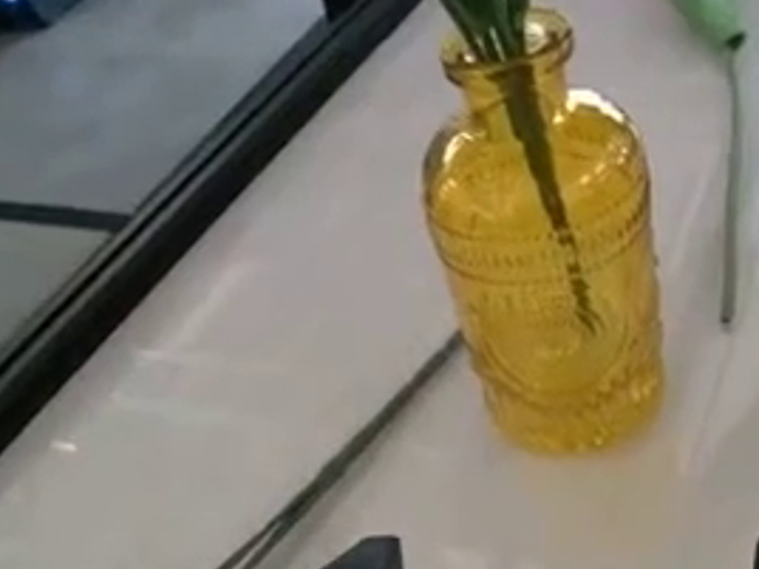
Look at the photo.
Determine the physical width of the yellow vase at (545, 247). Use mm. 59 millimetres.
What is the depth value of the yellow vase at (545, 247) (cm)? 24.2 centimetres.
